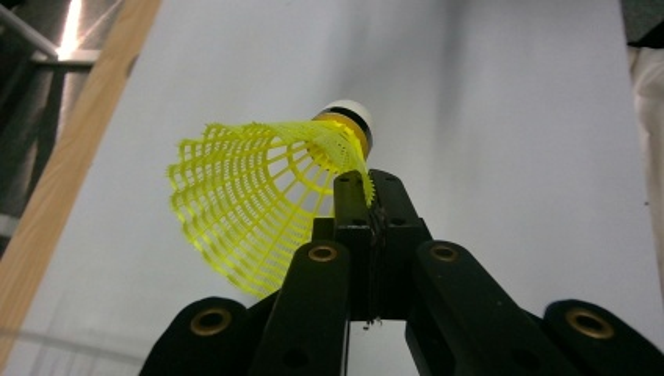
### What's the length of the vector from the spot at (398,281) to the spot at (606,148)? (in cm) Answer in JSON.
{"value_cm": 26.1}

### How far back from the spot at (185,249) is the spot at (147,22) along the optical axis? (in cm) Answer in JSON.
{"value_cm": 16.0}

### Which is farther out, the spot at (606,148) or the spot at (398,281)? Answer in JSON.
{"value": "spot at (606,148)"}

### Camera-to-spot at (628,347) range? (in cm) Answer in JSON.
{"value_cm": 5.2}

